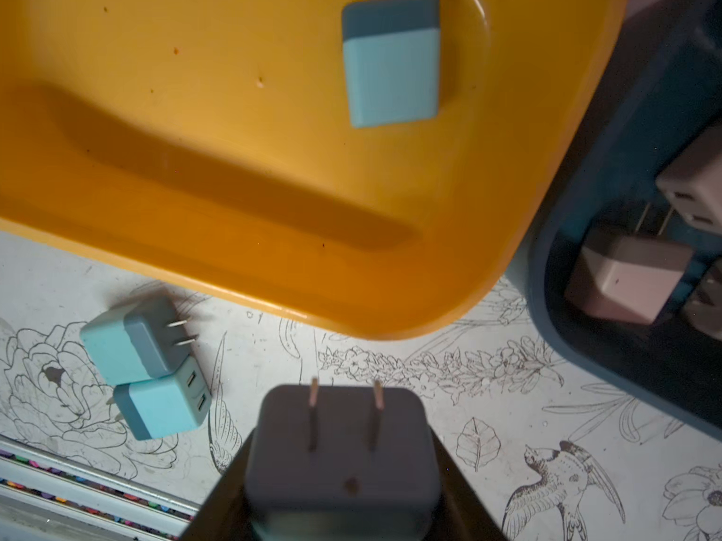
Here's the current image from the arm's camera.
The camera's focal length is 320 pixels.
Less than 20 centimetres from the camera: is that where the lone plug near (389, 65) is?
Yes.
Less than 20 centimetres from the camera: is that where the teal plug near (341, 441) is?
Yes.
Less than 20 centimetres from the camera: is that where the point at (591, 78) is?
Yes.
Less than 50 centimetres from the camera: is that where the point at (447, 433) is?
Yes.
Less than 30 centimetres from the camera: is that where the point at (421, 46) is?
Yes.
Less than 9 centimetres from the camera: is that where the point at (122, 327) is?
No.
